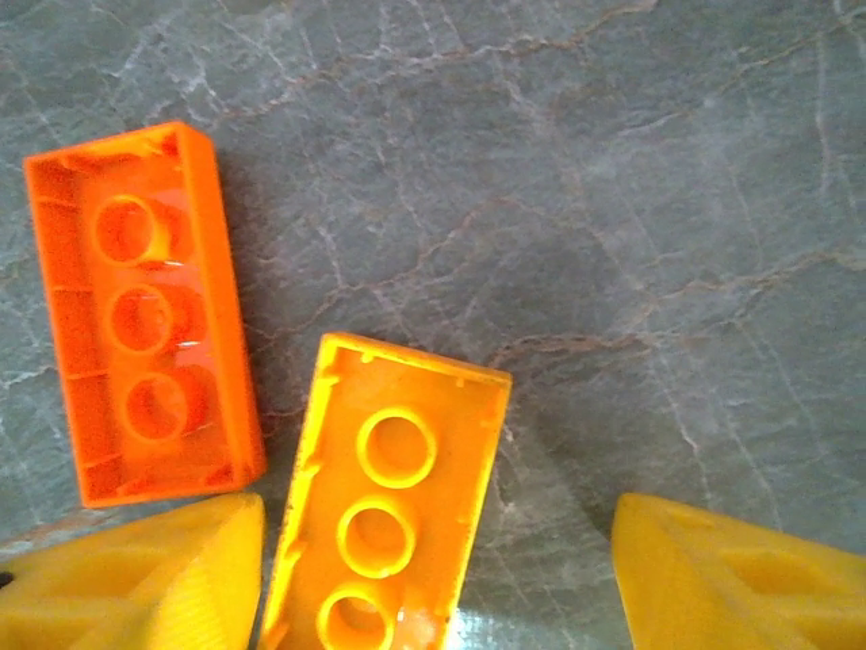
Which one, the upturned orange brick located at (142, 312) or the upturned yellow brick located at (386, 494), is not the rightmost of the two? Answer in JSON.
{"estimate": "the upturned orange brick"}
A point one quarter of the way from the upturned orange brick located at (142, 312) toward the upturned yellow brick located at (386, 494) lies on which side of the upturned orange brick located at (142, 312), right or left? Answer in JSON.
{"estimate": "right"}
Suppose you tipped the photo onto its side so its top edge faced right. Which of the upturned orange brick located at (142, 312) or the upturned yellow brick located at (386, 494) would sit nearer the right edge? Answer in JSON.
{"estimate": "the upturned orange brick"}
